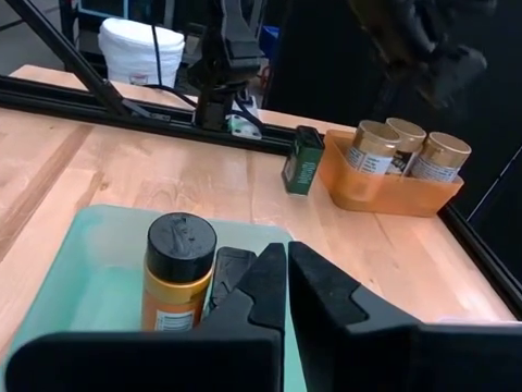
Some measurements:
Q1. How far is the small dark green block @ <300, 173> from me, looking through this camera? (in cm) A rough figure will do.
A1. Roughly 48 cm.

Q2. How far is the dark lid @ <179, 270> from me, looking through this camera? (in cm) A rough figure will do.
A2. Roughly 22 cm.

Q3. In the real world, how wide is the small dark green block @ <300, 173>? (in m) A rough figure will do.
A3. Looks like 0.04 m.

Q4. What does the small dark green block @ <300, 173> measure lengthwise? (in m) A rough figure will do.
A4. I'd put the small dark green block @ <300, 173> at 0.10 m.

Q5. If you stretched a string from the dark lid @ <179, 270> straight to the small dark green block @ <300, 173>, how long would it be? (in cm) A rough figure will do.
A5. That's roughly 30 cm.

